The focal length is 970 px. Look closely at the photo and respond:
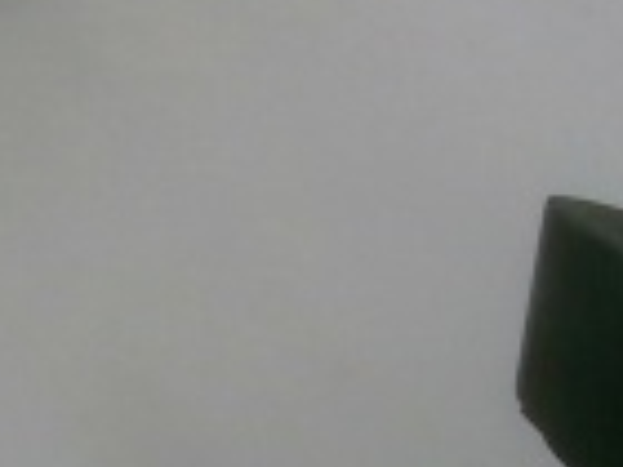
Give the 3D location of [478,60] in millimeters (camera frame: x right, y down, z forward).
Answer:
(54, -59, 340)

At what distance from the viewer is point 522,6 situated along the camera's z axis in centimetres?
36.8

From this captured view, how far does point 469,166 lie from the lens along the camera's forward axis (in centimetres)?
29.9

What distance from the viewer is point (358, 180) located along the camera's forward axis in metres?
0.288

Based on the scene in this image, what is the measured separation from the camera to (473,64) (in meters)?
0.338

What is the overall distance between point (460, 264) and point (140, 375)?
9.2 centimetres

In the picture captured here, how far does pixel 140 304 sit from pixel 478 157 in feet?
0.381

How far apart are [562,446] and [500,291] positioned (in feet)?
0.540

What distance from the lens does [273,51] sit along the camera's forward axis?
1.081 ft

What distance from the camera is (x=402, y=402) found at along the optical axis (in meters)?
0.235

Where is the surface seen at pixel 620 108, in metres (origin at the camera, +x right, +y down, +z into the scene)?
(0.094, -0.040, 0.328)

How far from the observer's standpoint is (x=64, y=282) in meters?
0.245

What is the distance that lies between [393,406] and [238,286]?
49 millimetres

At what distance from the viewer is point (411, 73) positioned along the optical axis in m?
0.330

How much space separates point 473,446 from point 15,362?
0.107 metres

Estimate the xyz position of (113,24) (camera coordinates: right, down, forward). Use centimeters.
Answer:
(-6.9, -7.3, 33.0)

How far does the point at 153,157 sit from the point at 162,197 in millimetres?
18

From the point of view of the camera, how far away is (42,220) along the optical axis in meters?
0.260
